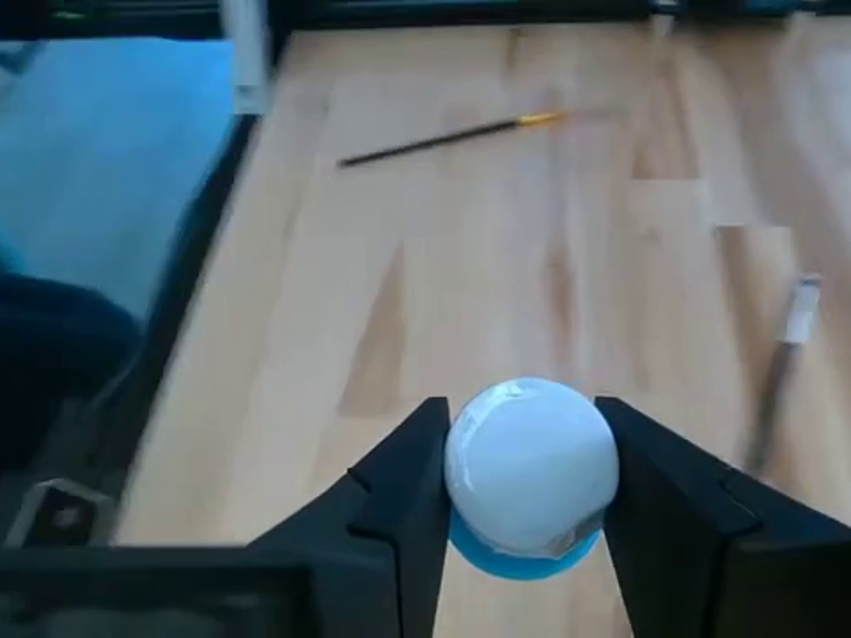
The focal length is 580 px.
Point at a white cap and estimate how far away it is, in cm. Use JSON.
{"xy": [527, 465], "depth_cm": 8.8}
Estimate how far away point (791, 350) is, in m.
0.306
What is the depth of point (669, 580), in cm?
7.1
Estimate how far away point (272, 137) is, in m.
0.429
